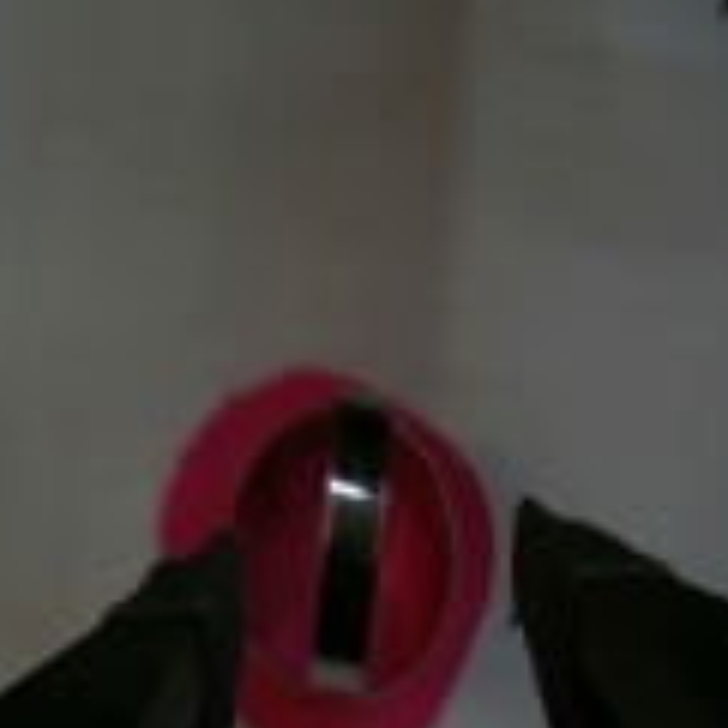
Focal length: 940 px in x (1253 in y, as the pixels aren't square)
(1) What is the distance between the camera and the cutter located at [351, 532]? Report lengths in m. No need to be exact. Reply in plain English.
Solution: The range from the camera to the cutter located at [351, 532] is 0.21 metres.
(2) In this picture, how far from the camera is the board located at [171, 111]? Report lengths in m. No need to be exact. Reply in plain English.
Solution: In camera coordinates, the board located at [171, 111] has a depth of 0.30 metres.
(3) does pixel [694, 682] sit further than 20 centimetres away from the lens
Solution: nope
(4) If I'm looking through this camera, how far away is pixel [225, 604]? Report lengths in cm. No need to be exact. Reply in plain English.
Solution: The estimated depth of pixel [225, 604] from the camera is 13 centimetres.
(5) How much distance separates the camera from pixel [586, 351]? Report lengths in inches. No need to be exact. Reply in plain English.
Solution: The camera sees pixel [586, 351] at a depth of 11 inches.
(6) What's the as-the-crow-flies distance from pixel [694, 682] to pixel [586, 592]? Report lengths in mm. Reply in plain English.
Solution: The estimated distance from pixel [586, 592] to pixel [694, 682] is 25 millimetres.
